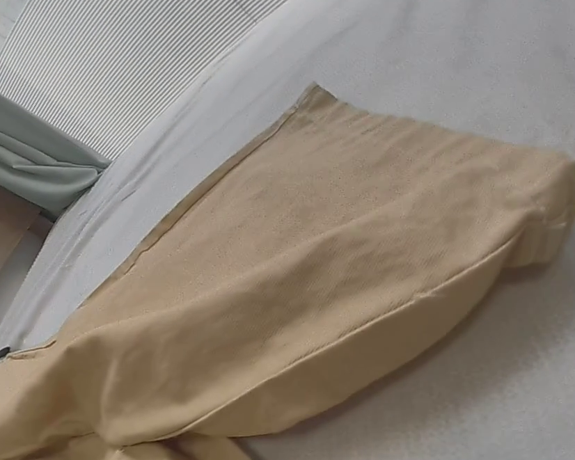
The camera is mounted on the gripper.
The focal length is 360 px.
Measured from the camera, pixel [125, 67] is 111 centimetres away.
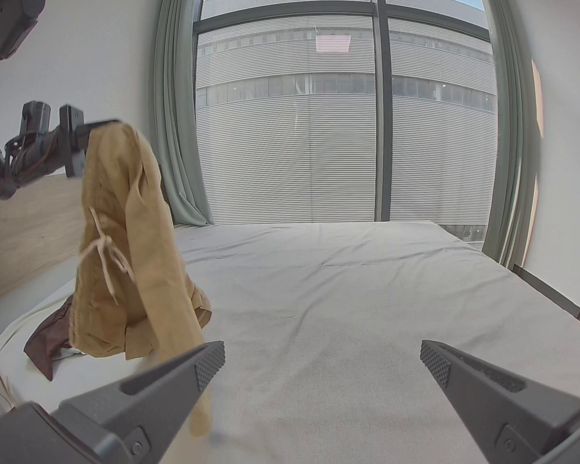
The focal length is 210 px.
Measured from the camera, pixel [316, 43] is 125 centimetres away.
